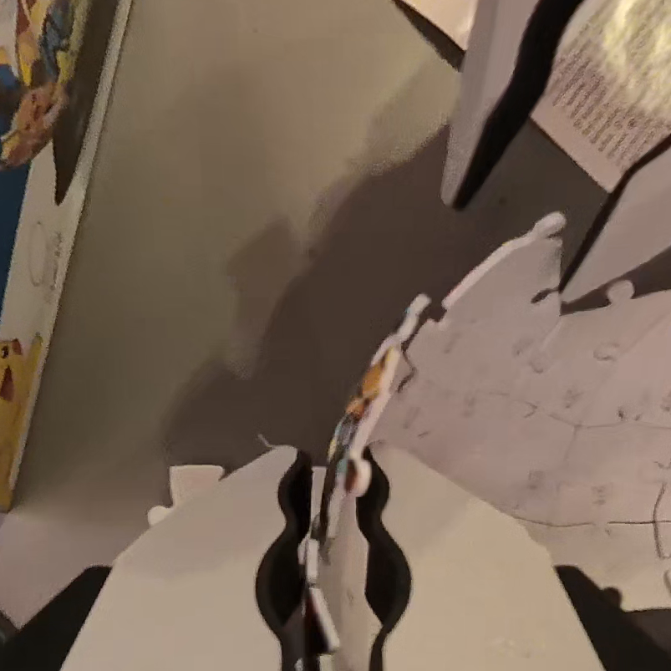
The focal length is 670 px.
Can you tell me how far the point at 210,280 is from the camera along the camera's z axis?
185 millimetres

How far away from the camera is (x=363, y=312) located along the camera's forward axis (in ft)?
0.62

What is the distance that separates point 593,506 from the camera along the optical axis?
17.1 centimetres

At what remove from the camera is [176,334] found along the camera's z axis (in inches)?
7.04

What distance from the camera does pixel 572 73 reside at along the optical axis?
0.22 meters

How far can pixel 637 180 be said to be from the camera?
12.5cm
